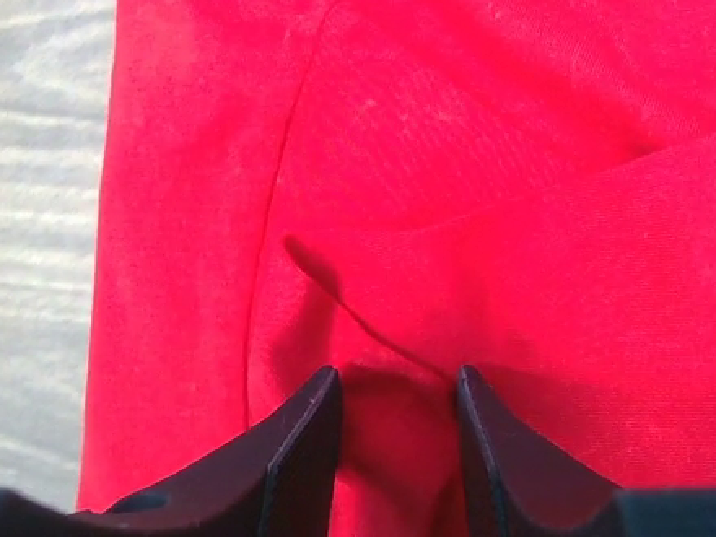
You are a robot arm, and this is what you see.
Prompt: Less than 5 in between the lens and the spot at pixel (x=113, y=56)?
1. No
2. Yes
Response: 1. No

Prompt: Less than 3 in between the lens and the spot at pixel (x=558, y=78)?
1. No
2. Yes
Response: 1. No

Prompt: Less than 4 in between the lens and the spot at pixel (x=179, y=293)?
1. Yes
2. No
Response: 2. No

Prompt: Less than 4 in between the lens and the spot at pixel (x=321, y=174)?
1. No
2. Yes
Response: 1. No

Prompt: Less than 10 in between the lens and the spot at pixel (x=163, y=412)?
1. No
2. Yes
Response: 2. Yes

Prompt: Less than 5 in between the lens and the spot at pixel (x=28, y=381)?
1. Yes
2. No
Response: 2. No

